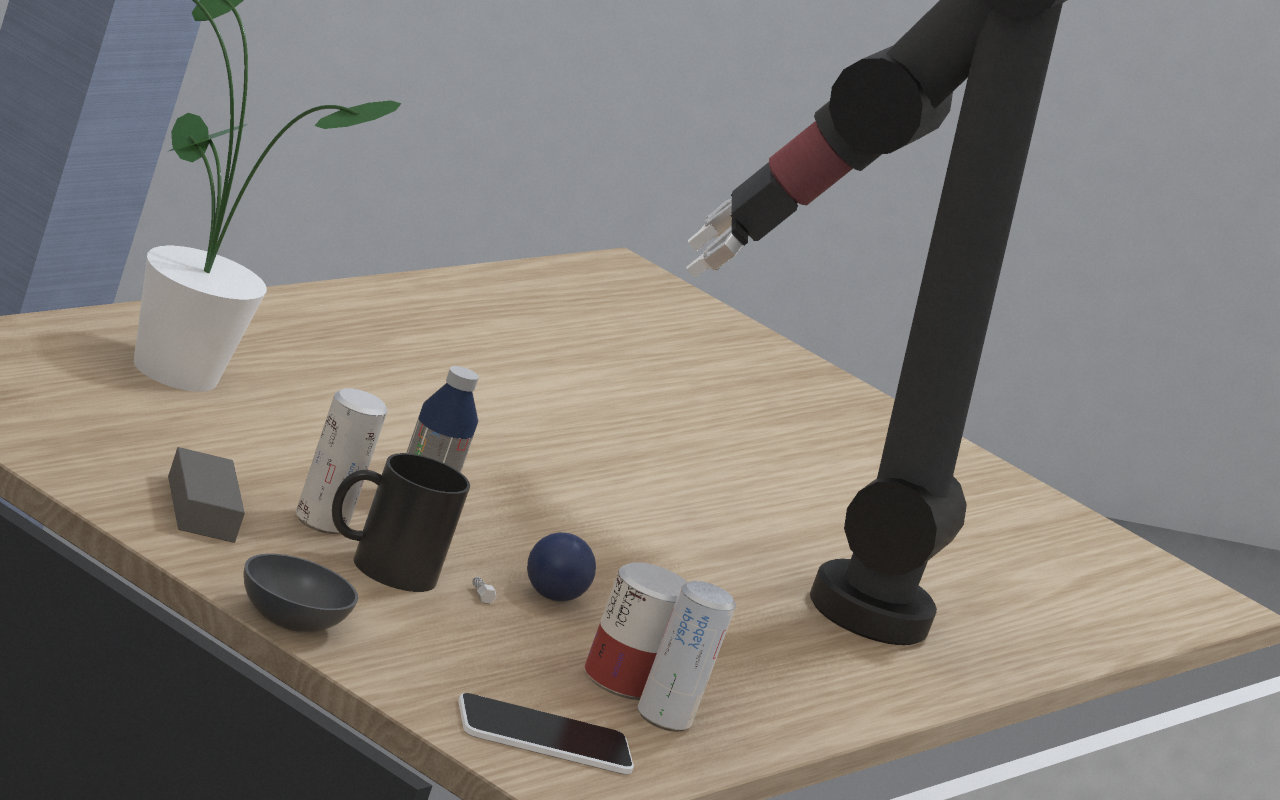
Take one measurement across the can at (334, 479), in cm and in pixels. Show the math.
Physical span ≈ 14.1 cm
Edges: (318, 530), (364, 391)
Span in pixels = √((364 − 318)² + (530 − 391)²) = 146 px
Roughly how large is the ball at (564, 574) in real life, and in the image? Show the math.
Physical span ≈ 6.6 cm
Edges: (546, 536), (576, 597)
Span in pixels = √((576 − 546)² + (597 − 536)²) = 68 px
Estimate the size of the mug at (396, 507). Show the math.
Physical span ≈ 12.9 cm
Edges: (372, 578), (415, 454)
Span in pixels = √((415 − 372)² + (578 − 454)²) = 131 px
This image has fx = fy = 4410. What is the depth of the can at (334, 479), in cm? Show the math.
Depth = focal length × physical span ÷ span in pixels = 4410 × 14.1 ÷ 146 = 425.9 cm
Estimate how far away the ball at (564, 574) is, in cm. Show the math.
Depth = focal length × physical span ÷ span in pixels = 4410 × 6.6 ÷ 68 = 428.0 cm
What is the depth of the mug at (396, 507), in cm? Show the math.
Depth = focal length × physical span ÷ span in pixels = 4410 × 12.9 ÷ 131 = 434.3 cm
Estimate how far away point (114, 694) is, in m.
3.694
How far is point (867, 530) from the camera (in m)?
4.421
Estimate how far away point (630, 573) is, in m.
4.081
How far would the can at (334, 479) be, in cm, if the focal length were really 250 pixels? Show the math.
Depth = focal length × physical span ÷ span in pixels = 250 × 14.1 ÷ 146 = 24.1 cm
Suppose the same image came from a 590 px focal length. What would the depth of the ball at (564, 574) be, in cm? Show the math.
Depth = focal length × physical span ÷ span in pixels = 590 × 6.6 ÷ 68 = 57.3 cm
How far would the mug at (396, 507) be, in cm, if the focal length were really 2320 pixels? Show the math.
Depth = focal length × physical span ÷ span in pixels = 2320 × 12.9 ÷ 131 = 228.5 cm
